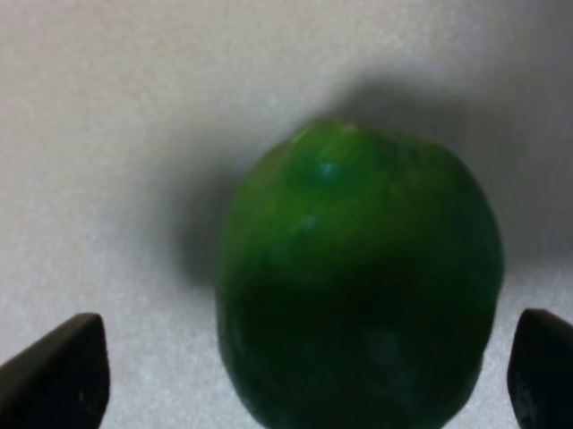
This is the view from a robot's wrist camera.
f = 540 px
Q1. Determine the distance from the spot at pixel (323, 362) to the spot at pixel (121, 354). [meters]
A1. about 0.088 m

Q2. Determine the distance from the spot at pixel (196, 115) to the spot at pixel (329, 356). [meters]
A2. about 0.068 m

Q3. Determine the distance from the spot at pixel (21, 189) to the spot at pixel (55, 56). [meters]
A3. about 0.035 m

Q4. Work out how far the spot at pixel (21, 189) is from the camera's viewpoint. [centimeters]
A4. about 13.6 cm

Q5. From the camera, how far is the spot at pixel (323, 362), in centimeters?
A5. about 9.4 cm

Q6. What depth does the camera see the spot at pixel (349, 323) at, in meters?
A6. about 0.091 m

